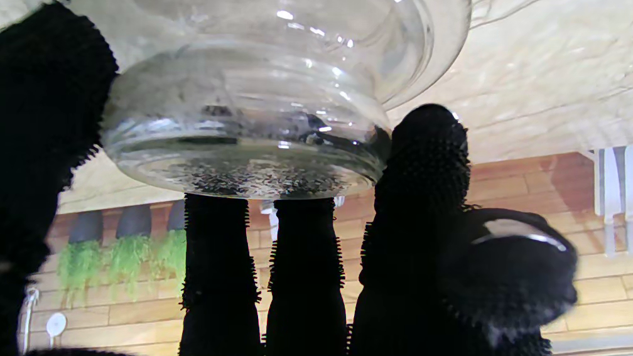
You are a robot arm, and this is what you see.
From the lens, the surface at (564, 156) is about 0.444m away.
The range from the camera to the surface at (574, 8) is 0.159m.
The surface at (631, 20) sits 0.171m from the camera.
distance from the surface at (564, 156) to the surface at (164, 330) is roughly 0.570m
